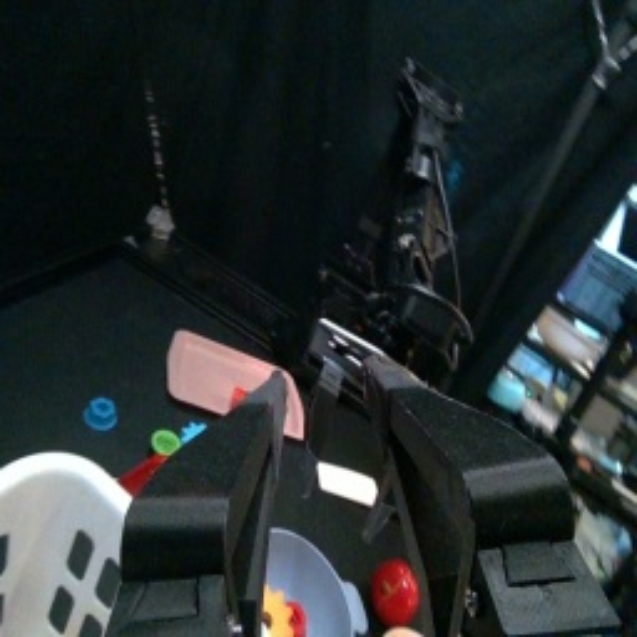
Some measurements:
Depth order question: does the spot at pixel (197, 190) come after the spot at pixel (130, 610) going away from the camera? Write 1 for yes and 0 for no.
1
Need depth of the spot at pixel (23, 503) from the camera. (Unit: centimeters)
That's 22.4 cm.
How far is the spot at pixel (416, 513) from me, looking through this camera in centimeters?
Its depth is about 11.0 cm.
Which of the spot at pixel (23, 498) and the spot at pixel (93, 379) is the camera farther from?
That would be the spot at pixel (93, 379).
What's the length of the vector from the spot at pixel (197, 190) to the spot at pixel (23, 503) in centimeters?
69.5 cm or so.
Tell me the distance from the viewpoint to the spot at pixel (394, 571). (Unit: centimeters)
It's about 43.7 cm away.
